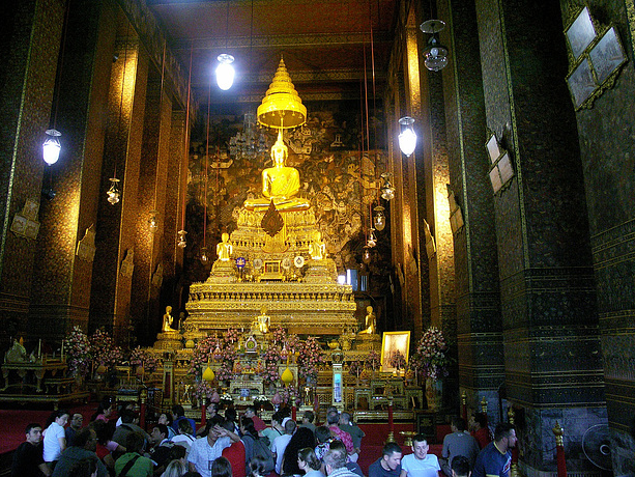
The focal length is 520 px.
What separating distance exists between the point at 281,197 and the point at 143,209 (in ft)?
13.0

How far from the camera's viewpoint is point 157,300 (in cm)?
1468

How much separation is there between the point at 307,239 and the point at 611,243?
11.7 metres

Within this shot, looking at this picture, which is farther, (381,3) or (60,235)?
(381,3)

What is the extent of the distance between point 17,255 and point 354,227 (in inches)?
436

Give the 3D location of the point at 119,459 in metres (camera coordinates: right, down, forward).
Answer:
(-1.41, 1.58, 3.73)

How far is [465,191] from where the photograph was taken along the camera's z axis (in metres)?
7.30

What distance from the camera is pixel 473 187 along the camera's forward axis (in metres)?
7.31

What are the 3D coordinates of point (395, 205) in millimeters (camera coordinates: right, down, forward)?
(2340, -982, 15712)

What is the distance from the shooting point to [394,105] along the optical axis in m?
15.7

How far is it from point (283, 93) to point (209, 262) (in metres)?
5.91

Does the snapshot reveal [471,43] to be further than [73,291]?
No

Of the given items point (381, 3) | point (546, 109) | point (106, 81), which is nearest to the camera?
point (546, 109)

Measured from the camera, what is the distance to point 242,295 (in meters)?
12.6

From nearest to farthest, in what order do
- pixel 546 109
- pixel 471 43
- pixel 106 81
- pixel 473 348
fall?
pixel 546 109, pixel 473 348, pixel 471 43, pixel 106 81

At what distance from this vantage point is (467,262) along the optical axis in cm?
711

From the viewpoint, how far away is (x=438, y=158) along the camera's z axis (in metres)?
9.28

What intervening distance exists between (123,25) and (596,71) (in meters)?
12.2

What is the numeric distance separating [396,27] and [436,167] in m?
7.79

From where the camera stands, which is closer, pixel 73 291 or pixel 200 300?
pixel 73 291

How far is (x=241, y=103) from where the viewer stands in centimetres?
1901

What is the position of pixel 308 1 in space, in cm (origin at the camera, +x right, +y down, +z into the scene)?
(-27, -677, 1493)

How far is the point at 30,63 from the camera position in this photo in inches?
327
